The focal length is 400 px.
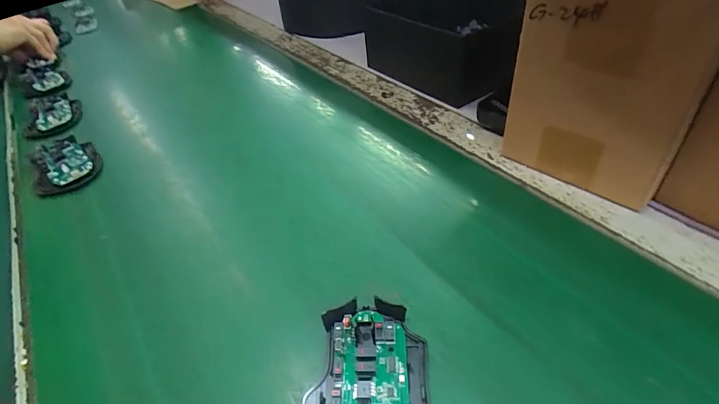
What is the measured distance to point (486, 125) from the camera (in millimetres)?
444

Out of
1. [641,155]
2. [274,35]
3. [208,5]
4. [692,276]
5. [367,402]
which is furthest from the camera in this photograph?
[208,5]

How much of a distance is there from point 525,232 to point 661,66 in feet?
0.499

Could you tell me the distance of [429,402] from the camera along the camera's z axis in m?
0.238

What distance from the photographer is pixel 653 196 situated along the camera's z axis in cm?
32.9

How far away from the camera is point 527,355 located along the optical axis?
0.260 meters

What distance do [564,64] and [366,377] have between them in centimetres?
29.7

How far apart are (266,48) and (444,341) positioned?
0.711 metres

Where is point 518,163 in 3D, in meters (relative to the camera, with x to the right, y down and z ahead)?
(0.157, -0.038, 0.388)

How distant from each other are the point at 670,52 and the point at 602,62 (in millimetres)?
46

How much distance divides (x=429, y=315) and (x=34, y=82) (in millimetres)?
900

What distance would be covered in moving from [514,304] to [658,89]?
0.187 m

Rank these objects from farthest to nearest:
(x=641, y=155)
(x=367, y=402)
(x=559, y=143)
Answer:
(x=559, y=143), (x=641, y=155), (x=367, y=402)

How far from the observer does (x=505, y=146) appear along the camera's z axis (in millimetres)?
401

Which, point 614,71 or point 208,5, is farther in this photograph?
point 208,5

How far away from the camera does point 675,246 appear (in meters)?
0.301

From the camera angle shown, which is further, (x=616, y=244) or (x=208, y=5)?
(x=208, y=5)

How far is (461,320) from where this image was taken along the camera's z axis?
27.7 centimetres

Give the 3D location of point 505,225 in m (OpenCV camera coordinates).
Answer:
(0.128, 0.020, 0.348)

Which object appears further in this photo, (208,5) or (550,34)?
(208,5)

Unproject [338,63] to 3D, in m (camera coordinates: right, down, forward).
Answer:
(-0.033, -0.221, 0.633)

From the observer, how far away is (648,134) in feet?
0.993

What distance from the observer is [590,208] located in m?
0.335
